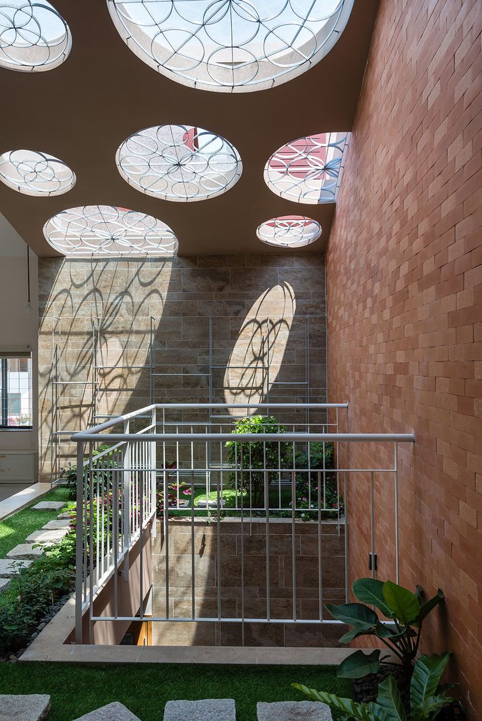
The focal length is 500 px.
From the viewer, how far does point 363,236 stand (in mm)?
3980

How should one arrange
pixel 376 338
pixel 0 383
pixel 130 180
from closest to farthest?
pixel 376 338, pixel 130 180, pixel 0 383

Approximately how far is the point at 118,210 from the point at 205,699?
553cm

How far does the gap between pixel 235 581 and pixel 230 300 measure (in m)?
3.58

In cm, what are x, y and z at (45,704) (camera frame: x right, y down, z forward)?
(-77, 136, 197)

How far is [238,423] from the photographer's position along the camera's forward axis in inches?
220

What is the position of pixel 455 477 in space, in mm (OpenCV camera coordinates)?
(840, 460, 1960)

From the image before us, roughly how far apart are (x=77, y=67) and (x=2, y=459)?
242 inches

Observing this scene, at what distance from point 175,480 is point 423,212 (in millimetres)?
4914

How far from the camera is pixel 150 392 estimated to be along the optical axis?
6.88 metres

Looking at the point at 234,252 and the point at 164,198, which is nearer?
the point at 164,198

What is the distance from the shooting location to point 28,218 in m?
6.21

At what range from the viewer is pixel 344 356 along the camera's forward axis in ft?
16.6

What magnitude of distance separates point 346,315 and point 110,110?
2.86 meters

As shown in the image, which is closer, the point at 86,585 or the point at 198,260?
the point at 86,585

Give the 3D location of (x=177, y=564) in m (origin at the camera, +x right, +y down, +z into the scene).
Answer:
(-0.66, 2.12, 5.20)

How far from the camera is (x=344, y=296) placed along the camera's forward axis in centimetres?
509

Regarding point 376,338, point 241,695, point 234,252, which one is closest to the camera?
point 241,695

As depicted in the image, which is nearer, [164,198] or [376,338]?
[376,338]

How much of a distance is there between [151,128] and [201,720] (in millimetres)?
4744

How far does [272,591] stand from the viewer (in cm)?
483

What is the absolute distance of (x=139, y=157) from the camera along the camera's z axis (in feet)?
17.2

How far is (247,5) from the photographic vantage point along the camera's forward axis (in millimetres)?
3766
